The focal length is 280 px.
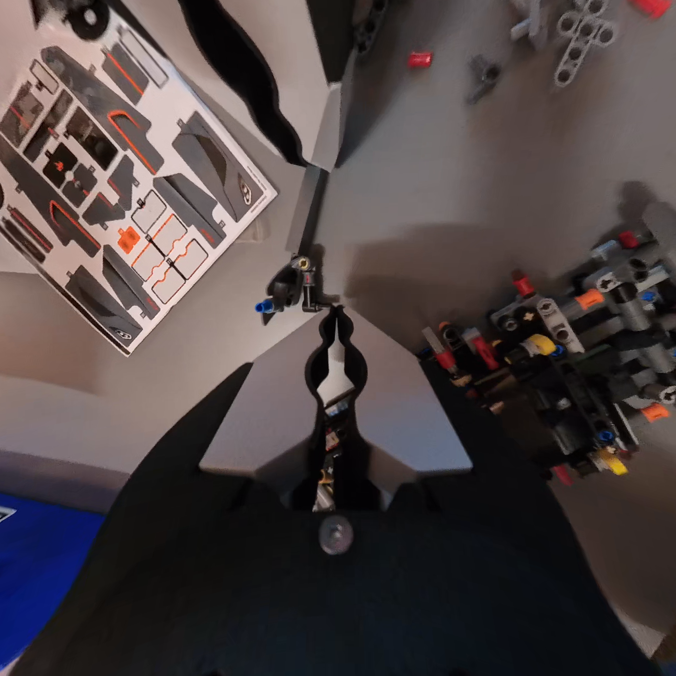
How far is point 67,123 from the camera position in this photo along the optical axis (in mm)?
166

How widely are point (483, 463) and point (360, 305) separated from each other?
0.12 meters

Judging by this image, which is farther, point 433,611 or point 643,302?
point 643,302

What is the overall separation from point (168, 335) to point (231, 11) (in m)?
0.17

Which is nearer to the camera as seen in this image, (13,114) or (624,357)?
(624,357)

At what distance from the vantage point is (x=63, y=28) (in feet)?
0.50

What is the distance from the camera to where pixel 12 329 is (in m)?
0.22

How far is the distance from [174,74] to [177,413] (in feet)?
0.69

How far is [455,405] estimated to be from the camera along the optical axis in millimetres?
79

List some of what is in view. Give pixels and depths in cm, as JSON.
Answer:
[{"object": "sticker sheet", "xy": [110, 183], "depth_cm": 17.1}, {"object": "blue cloth", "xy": [36, 548], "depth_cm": 21.9}, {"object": "grey cross beam", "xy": [581, 40], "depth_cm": 11.6}, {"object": "red bush", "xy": [420, 59], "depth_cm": 12.9}, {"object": "black angled connector", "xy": [308, 299], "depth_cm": 16.2}, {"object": "partly built multicoloured chassis", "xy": [567, 365], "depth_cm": 12.6}]

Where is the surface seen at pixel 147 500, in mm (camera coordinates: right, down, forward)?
(-39, 33, 58)

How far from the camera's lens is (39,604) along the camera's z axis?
0.599 ft

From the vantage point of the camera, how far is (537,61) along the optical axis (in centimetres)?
12.6

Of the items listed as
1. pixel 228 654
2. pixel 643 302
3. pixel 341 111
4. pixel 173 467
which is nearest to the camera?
pixel 228 654

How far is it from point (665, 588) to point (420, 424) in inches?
10.20

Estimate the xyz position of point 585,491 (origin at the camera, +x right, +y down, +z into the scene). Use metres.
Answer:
(0.152, 0.095, 0.175)

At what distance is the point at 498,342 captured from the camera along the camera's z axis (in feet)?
0.45

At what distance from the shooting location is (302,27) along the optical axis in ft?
0.22
